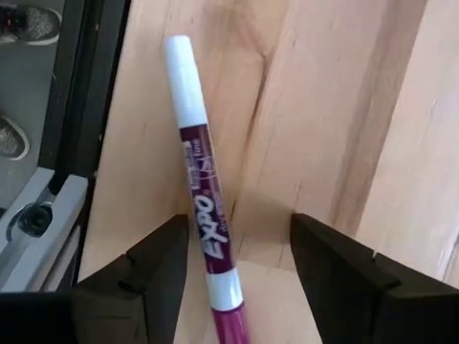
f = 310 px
How far apart are the jaw tips and the white cap at (185,84)? Report lengths in metres. -> 0.051m
